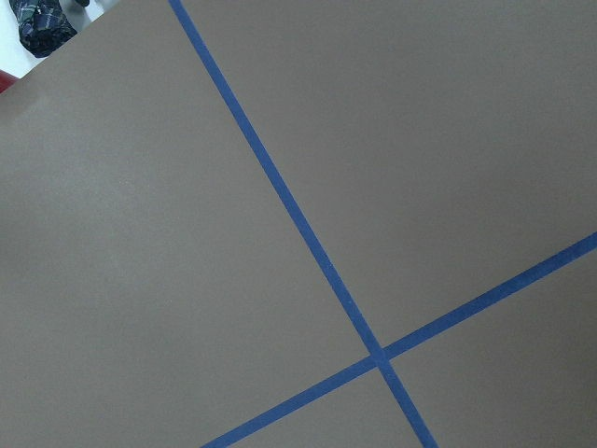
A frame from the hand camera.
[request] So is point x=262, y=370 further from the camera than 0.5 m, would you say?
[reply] Nope
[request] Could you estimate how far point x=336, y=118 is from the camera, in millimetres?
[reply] Roughly 360 mm
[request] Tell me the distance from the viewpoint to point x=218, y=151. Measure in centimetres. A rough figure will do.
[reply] Roughly 38 cm
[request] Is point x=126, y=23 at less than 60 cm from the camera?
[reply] Yep
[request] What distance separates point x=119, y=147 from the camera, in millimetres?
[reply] Roughly 405 mm
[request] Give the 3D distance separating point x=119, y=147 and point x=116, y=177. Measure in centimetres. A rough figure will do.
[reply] Roughly 3 cm
